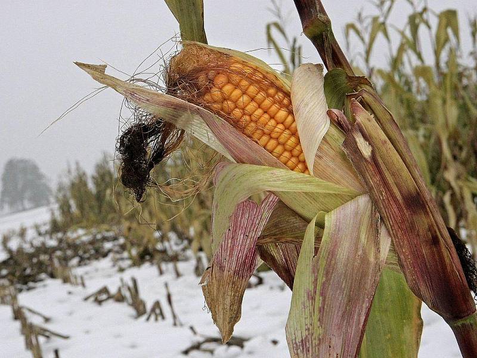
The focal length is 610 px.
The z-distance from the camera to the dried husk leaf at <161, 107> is forty centimetres.
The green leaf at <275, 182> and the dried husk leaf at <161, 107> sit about nine centimetres from each other.
